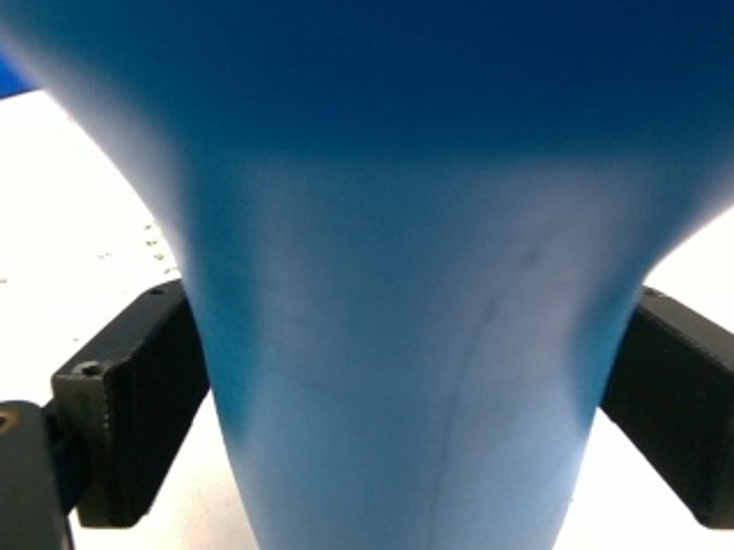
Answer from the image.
depth of the spot at <3, 431>
In inches, please.
Answer:
around 2.3 inches
Has the spot at <106, 514> got more than 2 inches of space between it and the camera?
Answer:
yes
Camera-to-spot at <182, 321> range? In inches, please.
Answer:
around 3.3 inches
Distance from the spot at <663, 445> to the spot at <3, 431>? In inches, please.
Answer:
around 3.7 inches
Between the spot at <199, 482> and the spot at <178, 399>, which is nearer the lens?
Answer:
the spot at <178, 399>
How far would I have to move to get from the spot at <199, 482> to the spot at <682, 456> in a straight line? In inches, please.
Answer:
around 4.9 inches
What's the distance from my viewpoint to the spot at <682, 456>? In inches, please.
Answer:
around 3.0 inches
what depth is the spot at <663, 445> at
In inches, please.
Answer:
around 3.2 inches
